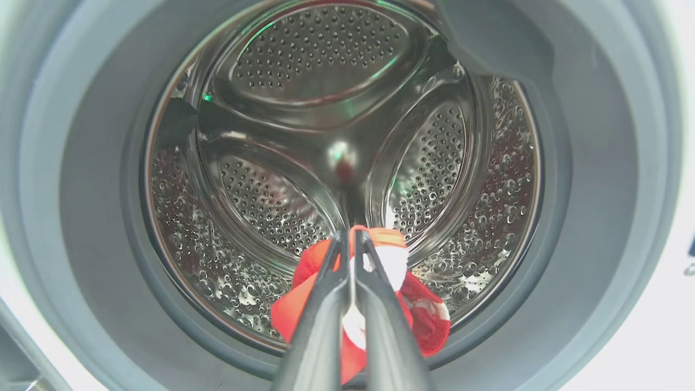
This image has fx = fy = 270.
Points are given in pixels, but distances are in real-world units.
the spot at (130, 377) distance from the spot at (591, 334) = 0.241 meters
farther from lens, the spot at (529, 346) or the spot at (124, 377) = the spot at (529, 346)
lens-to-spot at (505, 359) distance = 0.172 meters
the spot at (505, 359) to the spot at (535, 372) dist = 0.023 meters
